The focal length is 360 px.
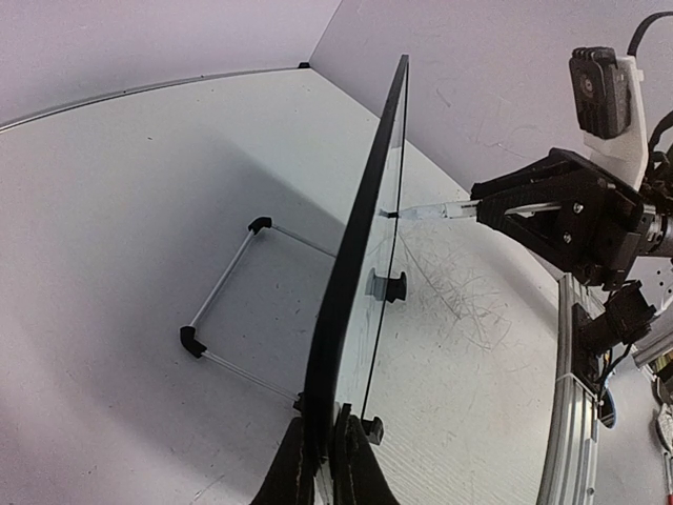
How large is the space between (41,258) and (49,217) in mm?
46

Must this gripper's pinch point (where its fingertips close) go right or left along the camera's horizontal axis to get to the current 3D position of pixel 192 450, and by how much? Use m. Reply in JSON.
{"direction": "left", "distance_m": 0.091}

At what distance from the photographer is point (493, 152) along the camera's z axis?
64.8cm

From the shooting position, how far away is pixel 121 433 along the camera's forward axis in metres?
0.186

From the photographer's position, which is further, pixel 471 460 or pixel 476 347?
pixel 476 347

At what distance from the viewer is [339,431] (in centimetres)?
7.7

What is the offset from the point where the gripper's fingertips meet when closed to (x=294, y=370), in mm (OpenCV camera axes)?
(-27, 50, 185)

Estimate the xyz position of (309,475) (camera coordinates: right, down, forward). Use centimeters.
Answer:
(-0.4, 5.2, 7.0)

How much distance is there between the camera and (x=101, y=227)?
0.899 ft

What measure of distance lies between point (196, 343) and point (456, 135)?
633 mm

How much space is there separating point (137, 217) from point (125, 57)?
11.02 inches

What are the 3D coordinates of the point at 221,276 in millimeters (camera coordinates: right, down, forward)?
(-93, 27, 305)

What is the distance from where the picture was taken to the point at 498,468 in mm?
295

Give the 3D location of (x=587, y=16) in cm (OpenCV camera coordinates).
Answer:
(47.2, -41.7, 43.8)

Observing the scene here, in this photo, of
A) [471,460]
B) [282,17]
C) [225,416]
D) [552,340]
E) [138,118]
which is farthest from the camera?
[282,17]

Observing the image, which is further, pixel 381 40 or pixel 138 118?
pixel 381 40

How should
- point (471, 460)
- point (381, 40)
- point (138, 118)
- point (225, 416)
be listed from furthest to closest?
point (381, 40) > point (138, 118) > point (471, 460) > point (225, 416)

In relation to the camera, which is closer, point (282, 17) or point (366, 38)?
point (282, 17)

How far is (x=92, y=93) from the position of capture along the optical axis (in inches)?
15.51

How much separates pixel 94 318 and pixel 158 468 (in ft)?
0.388

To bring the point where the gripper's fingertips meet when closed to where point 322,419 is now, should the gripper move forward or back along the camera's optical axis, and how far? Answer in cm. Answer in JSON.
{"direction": "back", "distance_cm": 2.3}

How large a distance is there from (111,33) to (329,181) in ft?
1.198

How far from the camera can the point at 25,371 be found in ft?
0.568

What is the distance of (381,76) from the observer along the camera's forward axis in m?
0.709

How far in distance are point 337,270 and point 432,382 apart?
30.3 centimetres

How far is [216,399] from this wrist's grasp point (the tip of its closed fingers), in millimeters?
173

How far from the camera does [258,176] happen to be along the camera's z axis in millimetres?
417
